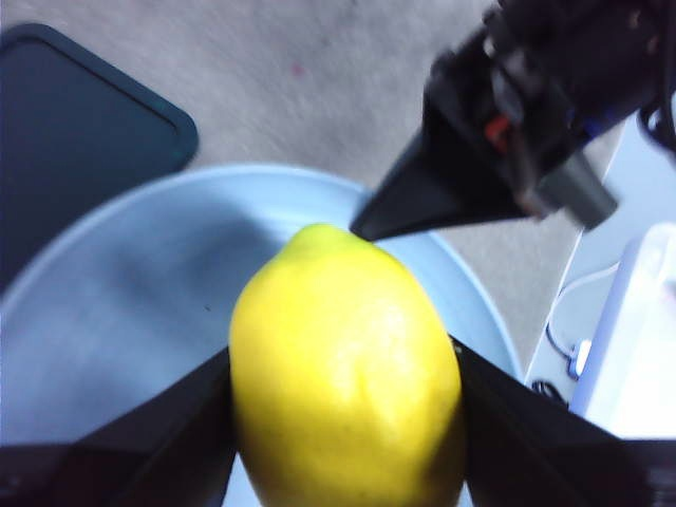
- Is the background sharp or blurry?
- Somewhat blurry.
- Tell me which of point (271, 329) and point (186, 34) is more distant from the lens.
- Point (186, 34).
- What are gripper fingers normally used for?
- They are used to grasp and hold objects.
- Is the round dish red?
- No, it's pale blue.
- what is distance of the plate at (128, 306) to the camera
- 9.1 inches.
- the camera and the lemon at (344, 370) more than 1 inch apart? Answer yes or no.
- Yes.
